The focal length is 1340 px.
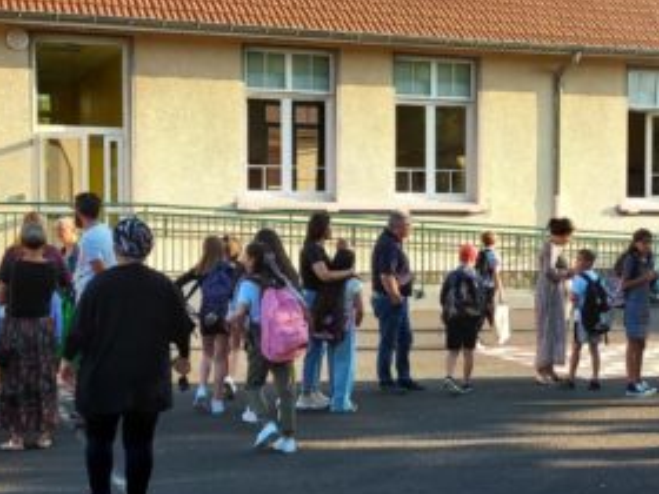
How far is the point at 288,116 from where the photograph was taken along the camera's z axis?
2310 cm

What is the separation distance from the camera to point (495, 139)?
23.9 metres

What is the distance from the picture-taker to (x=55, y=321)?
1085cm

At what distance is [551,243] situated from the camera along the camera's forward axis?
43.2 ft

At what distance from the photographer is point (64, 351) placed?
306 inches

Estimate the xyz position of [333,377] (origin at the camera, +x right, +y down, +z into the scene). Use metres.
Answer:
(0.04, 1.14, 11.78)

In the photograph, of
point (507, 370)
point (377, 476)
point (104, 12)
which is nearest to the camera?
point (377, 476)

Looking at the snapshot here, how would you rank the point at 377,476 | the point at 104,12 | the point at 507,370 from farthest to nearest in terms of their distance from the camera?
the point at 104,12
the point at 507,370
the point at 377,476

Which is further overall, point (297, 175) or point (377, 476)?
point (297, 175)

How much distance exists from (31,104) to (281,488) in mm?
14079

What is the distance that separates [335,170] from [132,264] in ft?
50.9

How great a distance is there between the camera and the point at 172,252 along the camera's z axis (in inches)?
860

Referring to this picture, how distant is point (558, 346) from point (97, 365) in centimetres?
693

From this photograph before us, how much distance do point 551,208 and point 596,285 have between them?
439 inches

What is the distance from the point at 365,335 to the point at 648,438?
26.4 ft

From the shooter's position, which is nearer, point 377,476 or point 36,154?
point 377,476

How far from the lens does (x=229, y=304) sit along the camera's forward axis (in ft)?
38.2

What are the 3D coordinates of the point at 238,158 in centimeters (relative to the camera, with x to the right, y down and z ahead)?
(-148, -147, 2263)

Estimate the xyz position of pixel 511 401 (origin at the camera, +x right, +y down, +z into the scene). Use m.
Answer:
(1.71, 1.45, 12.44)

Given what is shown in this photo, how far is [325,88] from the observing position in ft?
76.3

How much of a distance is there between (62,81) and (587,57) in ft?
35.7

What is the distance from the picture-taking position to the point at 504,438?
1036cm

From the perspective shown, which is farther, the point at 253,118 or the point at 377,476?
the point at 253,118
